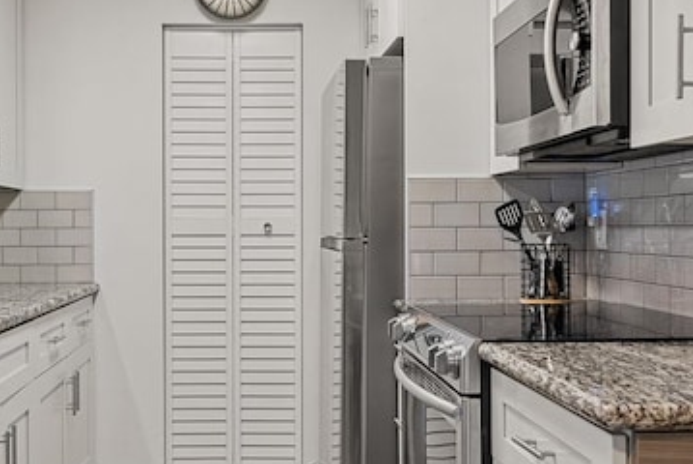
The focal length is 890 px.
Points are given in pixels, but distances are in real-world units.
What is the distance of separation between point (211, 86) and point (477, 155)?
1388 millimetres

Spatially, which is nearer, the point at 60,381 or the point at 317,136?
the point at 60,381

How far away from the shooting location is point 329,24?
394cm

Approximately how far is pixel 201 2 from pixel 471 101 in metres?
1.44

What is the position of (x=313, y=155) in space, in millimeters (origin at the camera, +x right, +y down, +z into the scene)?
(-149, -336, 3933)

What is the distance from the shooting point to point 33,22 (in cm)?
380

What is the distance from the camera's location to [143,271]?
12.7 ft

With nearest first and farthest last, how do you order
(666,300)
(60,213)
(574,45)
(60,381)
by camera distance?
(574,45)
(666,300)
(60,381)
(60,213)

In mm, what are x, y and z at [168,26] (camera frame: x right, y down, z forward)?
(-793, -918, 3912)

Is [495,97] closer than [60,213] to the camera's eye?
Yes

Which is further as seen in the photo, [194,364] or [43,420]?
[194,364]

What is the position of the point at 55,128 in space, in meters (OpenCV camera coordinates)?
(-1.29, -0.46, 3.82)

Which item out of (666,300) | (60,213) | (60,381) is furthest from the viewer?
(60,213)

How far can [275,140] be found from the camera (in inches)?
155

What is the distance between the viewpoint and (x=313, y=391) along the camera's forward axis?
3918 mm

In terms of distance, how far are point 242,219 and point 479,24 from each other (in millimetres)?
1403

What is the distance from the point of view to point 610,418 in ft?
4.11

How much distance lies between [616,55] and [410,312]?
102 cm

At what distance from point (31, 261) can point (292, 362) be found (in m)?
1.24

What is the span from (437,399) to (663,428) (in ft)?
2.88

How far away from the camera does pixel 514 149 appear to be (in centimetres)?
264

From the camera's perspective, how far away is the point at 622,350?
179 cm

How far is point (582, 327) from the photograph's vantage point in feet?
7.15
